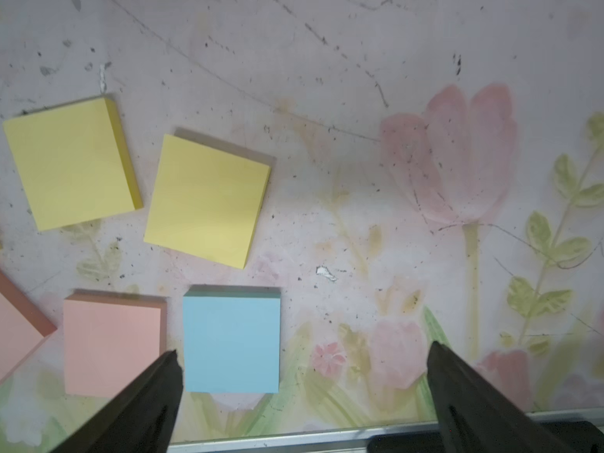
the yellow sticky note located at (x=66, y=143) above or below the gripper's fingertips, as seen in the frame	above
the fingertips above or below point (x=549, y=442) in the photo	above
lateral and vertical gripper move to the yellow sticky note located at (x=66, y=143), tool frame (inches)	left by 6.8, up by 1.9
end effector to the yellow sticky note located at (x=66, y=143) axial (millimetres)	127
